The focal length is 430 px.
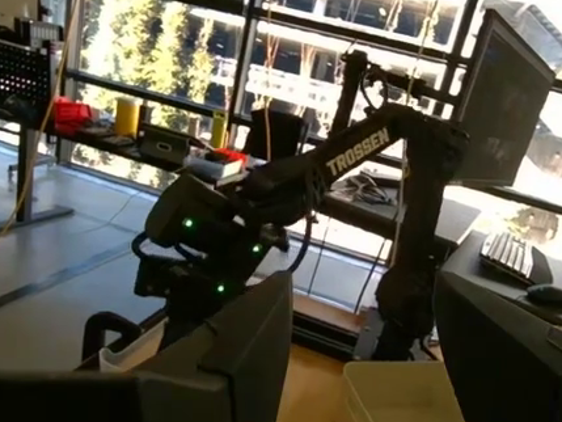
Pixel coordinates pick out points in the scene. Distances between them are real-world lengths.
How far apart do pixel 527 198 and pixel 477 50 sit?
2822 millimetres

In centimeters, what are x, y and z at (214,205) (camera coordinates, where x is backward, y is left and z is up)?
(-45.2, 6.9, 0.6)

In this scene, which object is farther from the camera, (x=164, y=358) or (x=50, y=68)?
(x=50, y=68)

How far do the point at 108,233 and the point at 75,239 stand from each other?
0.218 meters

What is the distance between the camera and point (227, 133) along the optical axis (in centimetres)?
244.9

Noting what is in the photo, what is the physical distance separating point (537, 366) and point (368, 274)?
3.265 metres

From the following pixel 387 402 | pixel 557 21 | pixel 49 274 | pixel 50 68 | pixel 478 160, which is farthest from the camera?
pixel 557 21

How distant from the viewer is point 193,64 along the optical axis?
354.8 cm

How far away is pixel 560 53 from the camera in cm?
291.0

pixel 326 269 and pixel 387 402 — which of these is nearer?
pixel 387 402

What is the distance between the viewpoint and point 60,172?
12.999 ft

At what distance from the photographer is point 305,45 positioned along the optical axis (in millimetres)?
3320

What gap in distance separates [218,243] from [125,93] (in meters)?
3.661

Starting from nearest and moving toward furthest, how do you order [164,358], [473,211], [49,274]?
[164,358] → [473,211] → [49,274]

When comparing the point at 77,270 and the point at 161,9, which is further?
the point at 161,9

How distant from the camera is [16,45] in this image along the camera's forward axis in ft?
6.660

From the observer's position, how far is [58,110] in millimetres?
2176

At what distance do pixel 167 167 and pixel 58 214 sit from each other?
1467 millimetres

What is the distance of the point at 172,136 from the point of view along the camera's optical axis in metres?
2.103

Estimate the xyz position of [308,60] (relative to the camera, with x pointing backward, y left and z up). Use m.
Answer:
(-3.343, -0.222, 1.178)

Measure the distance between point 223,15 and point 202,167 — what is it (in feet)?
6.099

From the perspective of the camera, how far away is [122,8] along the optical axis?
358.9 centimetres

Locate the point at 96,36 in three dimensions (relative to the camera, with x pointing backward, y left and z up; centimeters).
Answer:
(-369.6, 152.7, 145.5)
